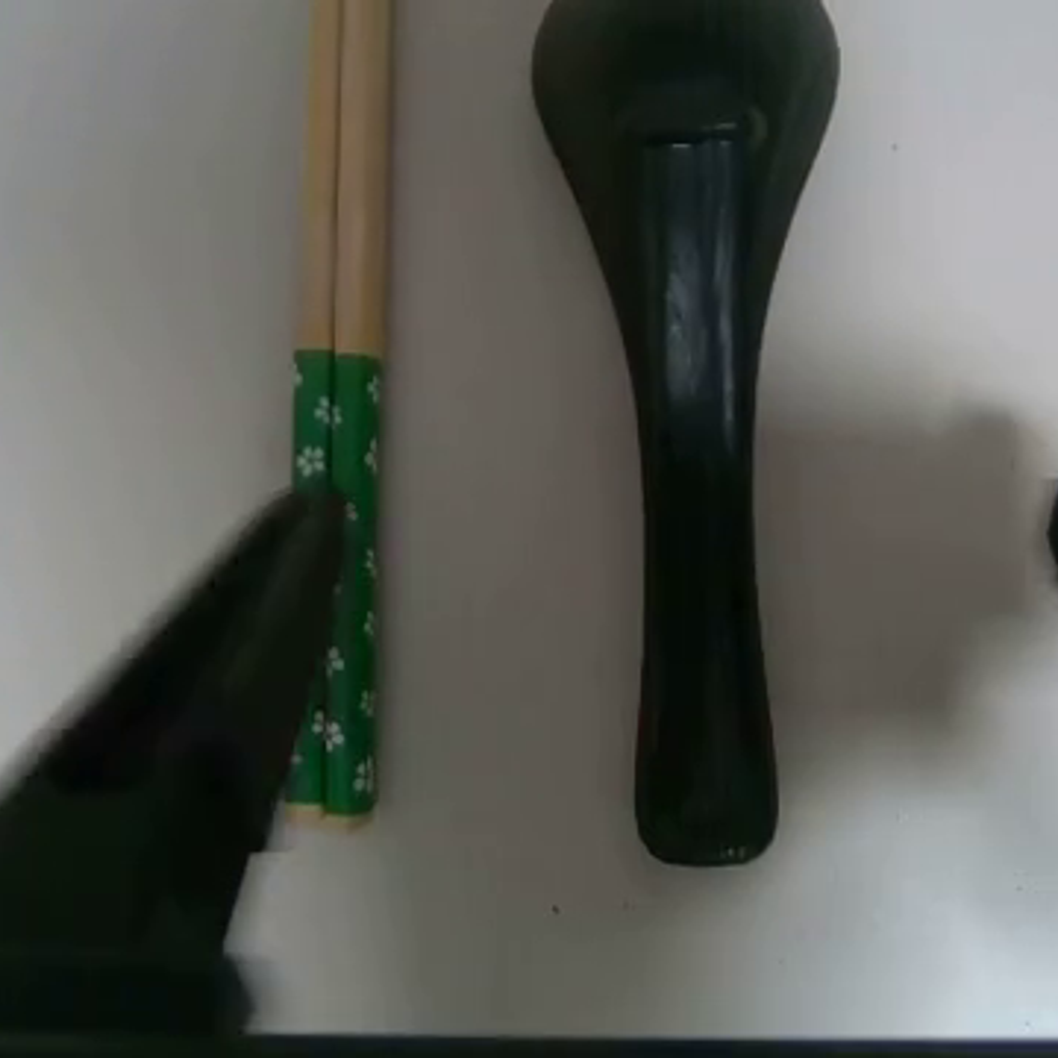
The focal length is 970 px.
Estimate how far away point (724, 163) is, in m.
0.138
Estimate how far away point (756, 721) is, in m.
0.150
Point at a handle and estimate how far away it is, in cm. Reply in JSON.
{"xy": [706, 736], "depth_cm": 14.7}
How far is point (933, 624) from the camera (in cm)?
15.8
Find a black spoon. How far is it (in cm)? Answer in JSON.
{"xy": [680, 83], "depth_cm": 13.6}
